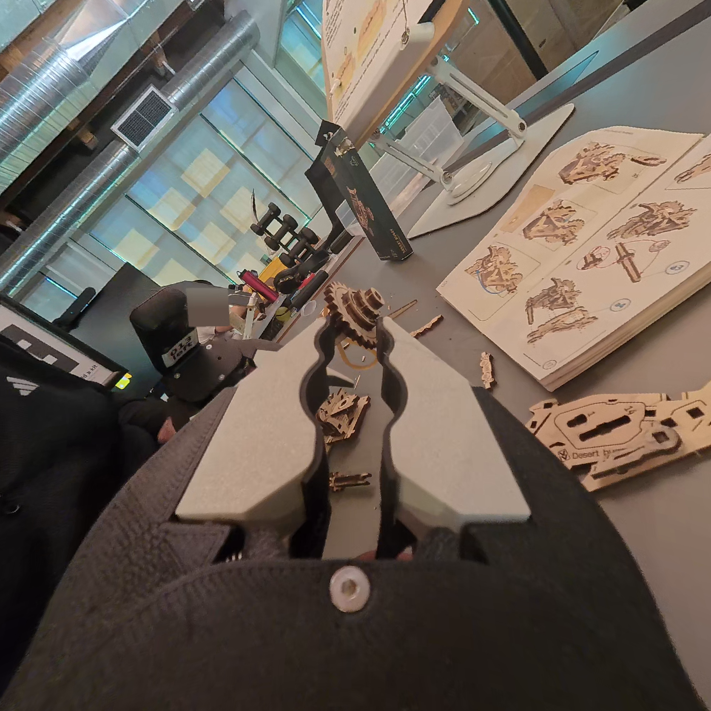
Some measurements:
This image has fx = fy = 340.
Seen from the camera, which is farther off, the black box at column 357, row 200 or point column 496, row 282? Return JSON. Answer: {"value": "black box at column 357, row 200"}
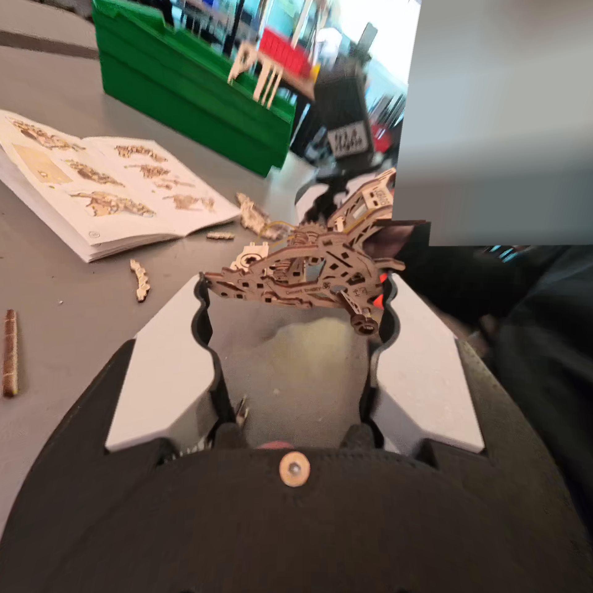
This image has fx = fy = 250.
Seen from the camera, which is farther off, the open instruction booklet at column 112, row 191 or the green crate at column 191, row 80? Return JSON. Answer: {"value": "green crate"}
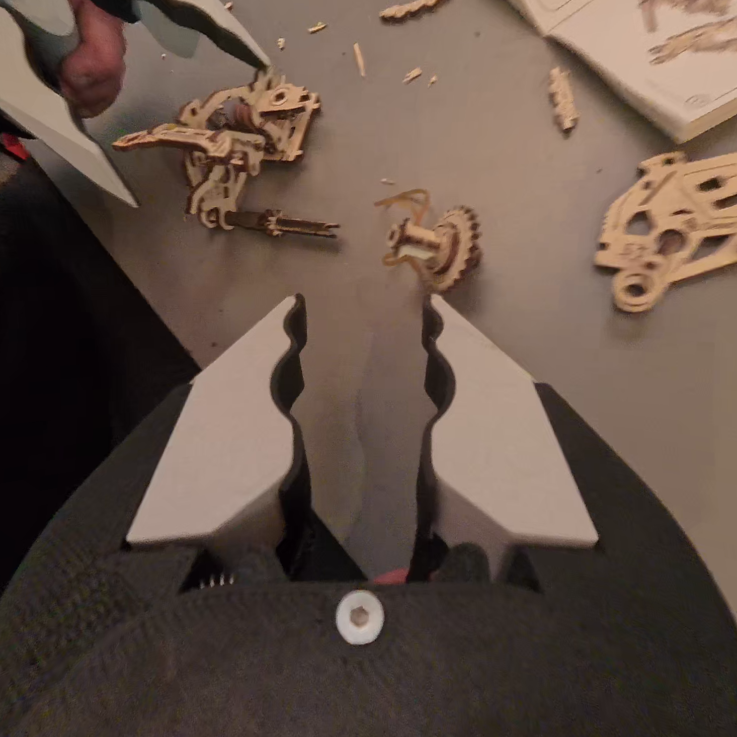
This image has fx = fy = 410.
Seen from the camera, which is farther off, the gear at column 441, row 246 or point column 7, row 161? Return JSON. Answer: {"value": "point column 7, row 161"}
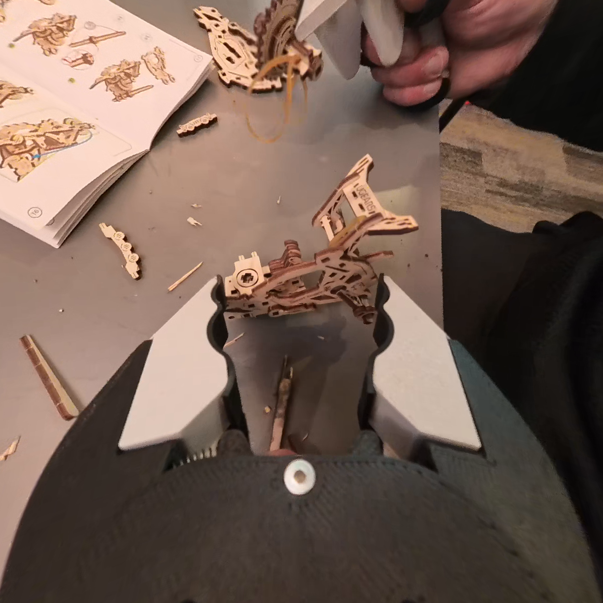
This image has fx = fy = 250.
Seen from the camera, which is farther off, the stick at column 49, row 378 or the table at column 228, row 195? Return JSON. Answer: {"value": "table"}
